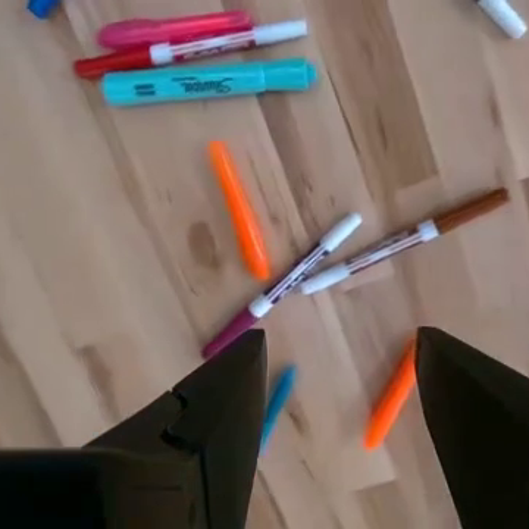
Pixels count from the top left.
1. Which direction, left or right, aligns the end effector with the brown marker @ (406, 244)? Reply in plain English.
The answer is right.
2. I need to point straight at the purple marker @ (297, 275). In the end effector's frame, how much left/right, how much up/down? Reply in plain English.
It's 12 millimeters to the left and 57 millimeters down.
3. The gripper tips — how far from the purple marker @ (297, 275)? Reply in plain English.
194 millimeters away.
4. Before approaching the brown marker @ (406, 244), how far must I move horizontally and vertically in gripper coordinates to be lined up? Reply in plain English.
To center the brown marker @ (406, 244) on the tool axis, the gripper moves 56 millimeters to the right and 37 millimeters down.
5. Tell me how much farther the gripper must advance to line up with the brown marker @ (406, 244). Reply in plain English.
Something like 187 millimeters.
